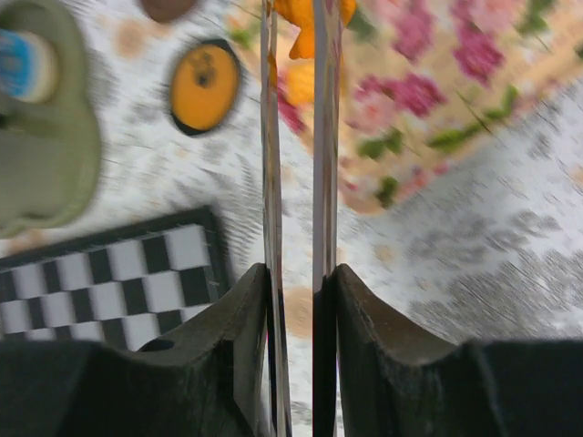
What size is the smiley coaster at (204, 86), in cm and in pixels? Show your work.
Physical span: about 8.1 cm
Opposite edges: (204, 41), (204, 132)
Span in pixels = 132 - 41 = 91 px
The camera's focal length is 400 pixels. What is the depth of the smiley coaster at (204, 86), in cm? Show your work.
Distance from the camera = focal length * physical span / span in pixels = 400 * 8.1 / 91 = 35.6 cm
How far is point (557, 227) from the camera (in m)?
0.269
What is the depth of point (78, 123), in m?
0.401
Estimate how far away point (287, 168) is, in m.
0.335
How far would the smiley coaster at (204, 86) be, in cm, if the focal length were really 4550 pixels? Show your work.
Distance from the camera = focal length * physical span / span in pixels = 4550 * 8.1 / 91 = 405.0 cm
